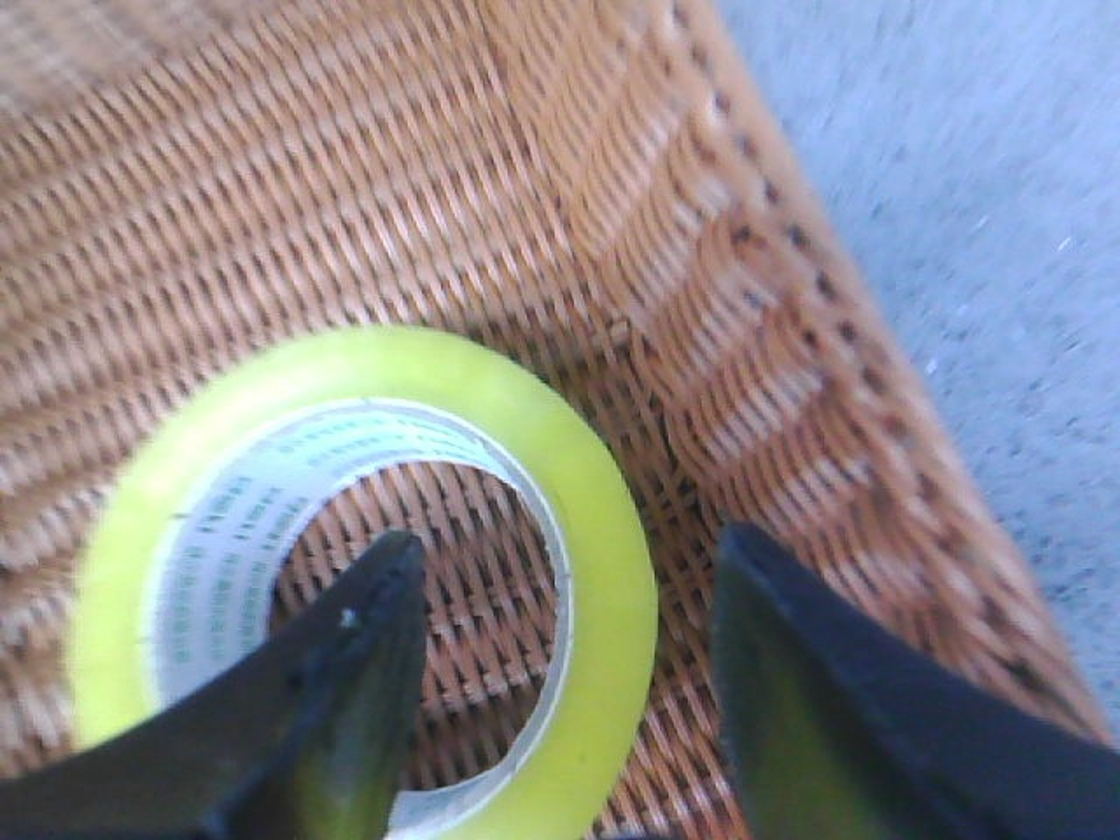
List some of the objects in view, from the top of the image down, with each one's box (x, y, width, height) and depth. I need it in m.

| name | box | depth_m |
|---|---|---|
| brown woven basket | [0, 0, 1106, 838] | 0.217 |
| yellow tape roll | [68, 327, 588, 513] | 0.168 |

